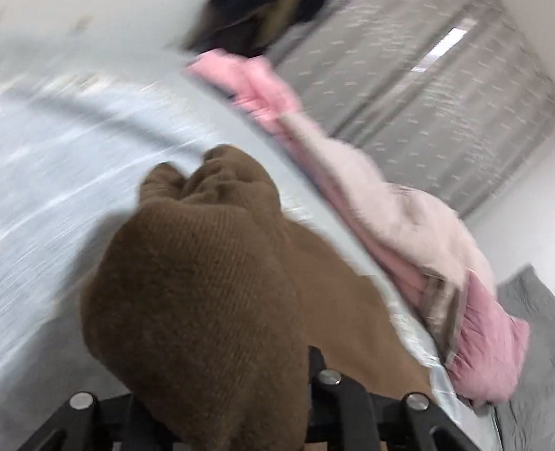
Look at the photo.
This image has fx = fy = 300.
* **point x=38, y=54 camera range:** 0.272 m
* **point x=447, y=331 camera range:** 0.766 m
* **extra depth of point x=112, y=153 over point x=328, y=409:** 0.203 m
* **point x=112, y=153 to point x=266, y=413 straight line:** 0.300 m
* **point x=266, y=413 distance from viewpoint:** 0.061 m
